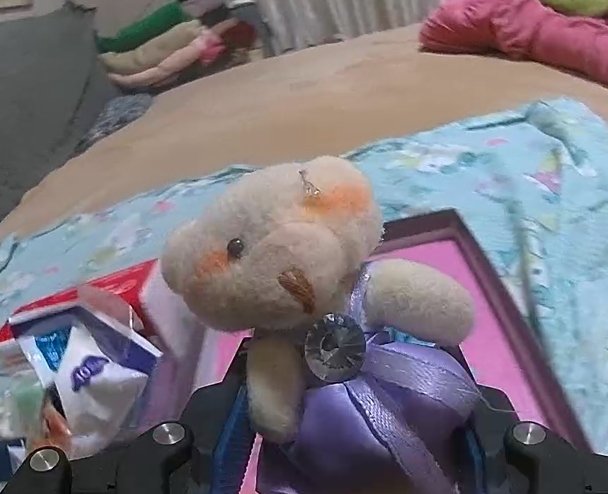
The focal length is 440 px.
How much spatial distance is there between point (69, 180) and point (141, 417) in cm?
101.2

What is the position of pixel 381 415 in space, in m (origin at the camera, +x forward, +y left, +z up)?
(0.085, -0.015, -0.035)

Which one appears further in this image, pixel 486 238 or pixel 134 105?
pixel 134 105

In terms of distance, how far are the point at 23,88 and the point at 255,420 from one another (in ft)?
5.027

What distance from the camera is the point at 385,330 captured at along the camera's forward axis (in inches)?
3.72

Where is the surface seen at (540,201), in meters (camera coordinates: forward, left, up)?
(0.364, -0.219, 0.042)

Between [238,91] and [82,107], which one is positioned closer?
[238,91]

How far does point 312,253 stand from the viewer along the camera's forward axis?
0.092 meters

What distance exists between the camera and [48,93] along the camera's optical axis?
1.293 meters

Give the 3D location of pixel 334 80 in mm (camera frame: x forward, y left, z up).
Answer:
(1045, -70, 419)

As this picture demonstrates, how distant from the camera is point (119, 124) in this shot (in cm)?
139.7

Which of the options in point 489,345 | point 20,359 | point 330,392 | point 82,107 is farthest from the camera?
point 82,107

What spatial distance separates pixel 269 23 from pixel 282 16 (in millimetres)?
98

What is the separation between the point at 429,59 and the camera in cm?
99.8

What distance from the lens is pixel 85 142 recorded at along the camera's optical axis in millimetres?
1370

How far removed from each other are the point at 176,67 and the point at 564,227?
1.869 metres

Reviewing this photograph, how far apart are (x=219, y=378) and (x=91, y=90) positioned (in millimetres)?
1668

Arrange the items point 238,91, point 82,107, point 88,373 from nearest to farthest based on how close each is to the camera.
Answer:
point 88,373 < point 238,91 < point 82,107

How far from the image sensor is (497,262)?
1.101 feet

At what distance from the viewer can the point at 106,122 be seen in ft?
4.725

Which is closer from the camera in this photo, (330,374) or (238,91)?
(330,374)

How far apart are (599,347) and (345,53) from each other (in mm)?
1340

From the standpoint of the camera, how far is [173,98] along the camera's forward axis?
1533 millimetres
